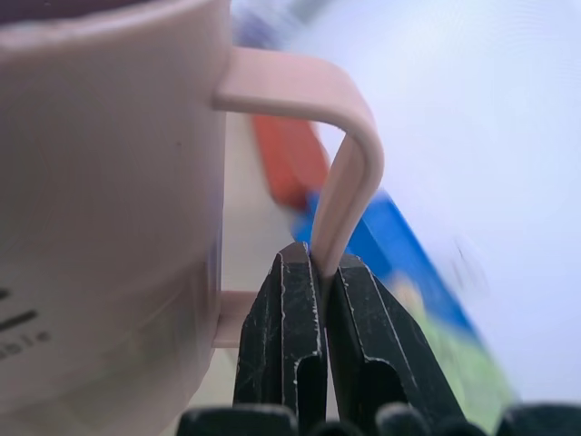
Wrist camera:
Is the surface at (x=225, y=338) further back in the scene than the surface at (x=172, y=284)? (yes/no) Yes
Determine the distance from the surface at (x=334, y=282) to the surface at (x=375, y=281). My estimate is 0.009 m.
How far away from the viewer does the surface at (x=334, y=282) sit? Roughly 0.077 m from the viewpoint.
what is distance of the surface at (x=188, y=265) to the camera The depth is 0.078 m.
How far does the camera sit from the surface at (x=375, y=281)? The camera is 0.074 m from the surface at (x=375, y=281).
